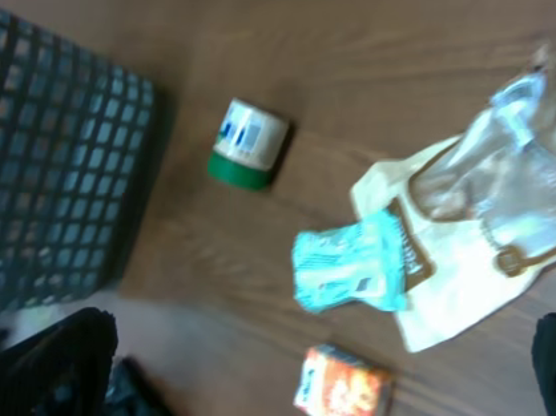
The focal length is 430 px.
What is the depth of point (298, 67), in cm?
49.7
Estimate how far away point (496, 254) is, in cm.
30.6
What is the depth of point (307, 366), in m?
0.377
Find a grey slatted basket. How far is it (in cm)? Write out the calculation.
Pixel: (35, 121)
Edges: (34, 25), (34, 305)
Size in pixels = 305 - 25 = 280 px
Actual size ≈ 35.9 cm
Distance from the camera = focal length · actual size / size in pixels = 430 · 35.9 / 280 = 55.1 cm
